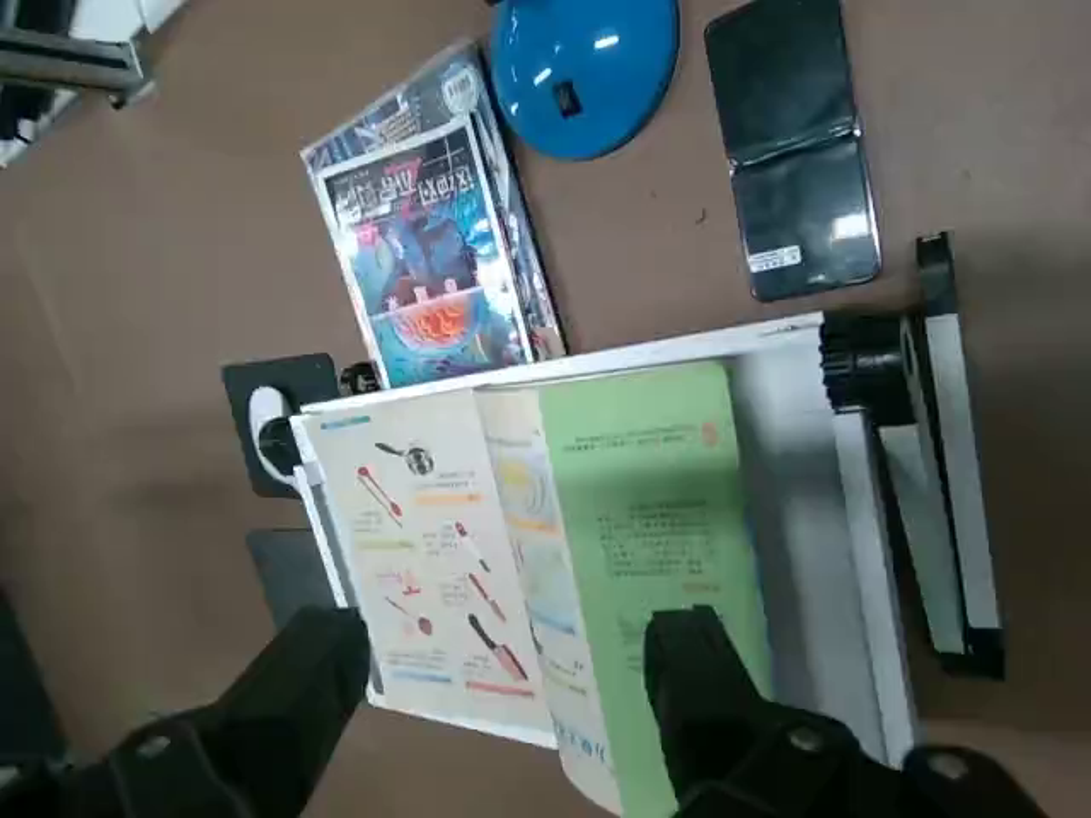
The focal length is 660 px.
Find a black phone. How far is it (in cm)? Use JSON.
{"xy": [778, 51], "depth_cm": 36.8}
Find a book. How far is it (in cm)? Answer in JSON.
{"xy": [520, 524], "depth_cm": 36.0}
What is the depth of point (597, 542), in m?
0.316
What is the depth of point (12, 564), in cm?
144.9
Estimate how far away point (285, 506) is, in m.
0.778
